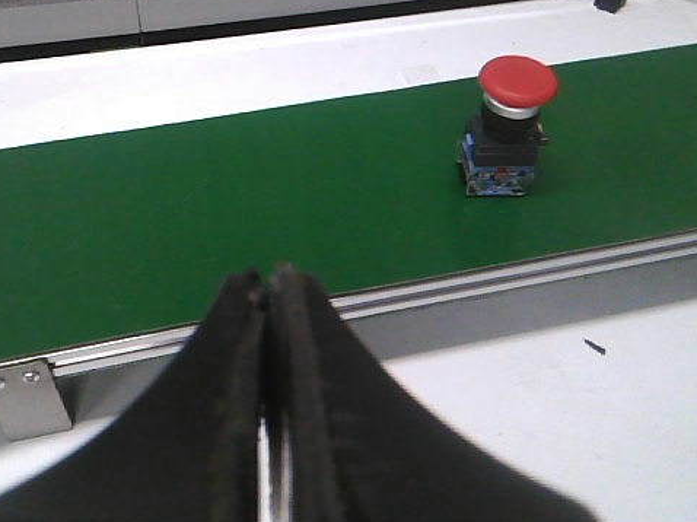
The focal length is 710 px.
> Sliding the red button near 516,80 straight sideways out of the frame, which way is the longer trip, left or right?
left
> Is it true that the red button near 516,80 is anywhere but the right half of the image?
no
